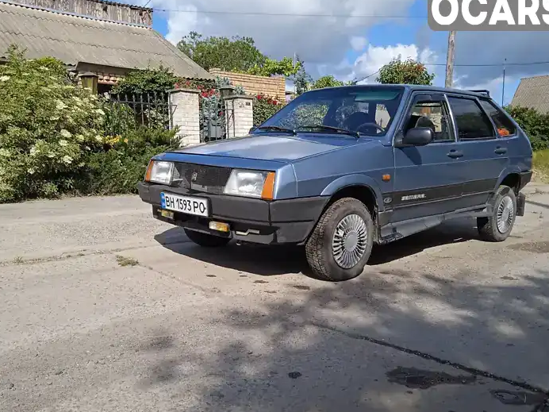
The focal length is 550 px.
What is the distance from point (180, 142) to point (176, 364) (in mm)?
8469

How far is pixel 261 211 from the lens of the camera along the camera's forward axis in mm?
4077

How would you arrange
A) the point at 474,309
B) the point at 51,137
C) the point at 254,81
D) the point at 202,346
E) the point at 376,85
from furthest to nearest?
the point at 254,81
the point at 51,137
the point at 376,85
the point at 474,309
the point at 202,346

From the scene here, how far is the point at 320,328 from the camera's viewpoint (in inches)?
141

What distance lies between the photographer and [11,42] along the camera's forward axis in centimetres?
1526

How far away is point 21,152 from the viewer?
8.08 meters

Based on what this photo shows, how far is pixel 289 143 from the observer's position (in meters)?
4.74

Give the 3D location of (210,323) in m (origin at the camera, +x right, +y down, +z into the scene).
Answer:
(-0.42, 0.78, 3.61)

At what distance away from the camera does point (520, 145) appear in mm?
6755

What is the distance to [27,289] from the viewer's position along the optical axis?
4.28 meters

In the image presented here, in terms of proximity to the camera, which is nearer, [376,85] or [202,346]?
[202,346]

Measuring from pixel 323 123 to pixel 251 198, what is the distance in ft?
5.02

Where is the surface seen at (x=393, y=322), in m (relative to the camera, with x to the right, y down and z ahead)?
(0.81, 0.79, 3.74)

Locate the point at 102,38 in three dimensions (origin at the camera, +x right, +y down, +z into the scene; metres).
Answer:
(-5.81, -5.66, 18.52)

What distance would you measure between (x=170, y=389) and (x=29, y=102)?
6613 millimetres

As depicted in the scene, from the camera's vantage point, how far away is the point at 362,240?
15.5 feet

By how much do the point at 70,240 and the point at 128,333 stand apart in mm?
2904

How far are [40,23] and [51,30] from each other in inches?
19.6

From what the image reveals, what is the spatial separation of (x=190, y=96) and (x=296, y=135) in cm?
713

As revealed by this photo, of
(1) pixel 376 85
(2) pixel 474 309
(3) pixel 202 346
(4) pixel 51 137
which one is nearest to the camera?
(3) pixel 202 346

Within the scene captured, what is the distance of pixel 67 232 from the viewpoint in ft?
20.8

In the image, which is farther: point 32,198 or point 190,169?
point 32,198

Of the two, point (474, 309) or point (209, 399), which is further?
point (474, 309)
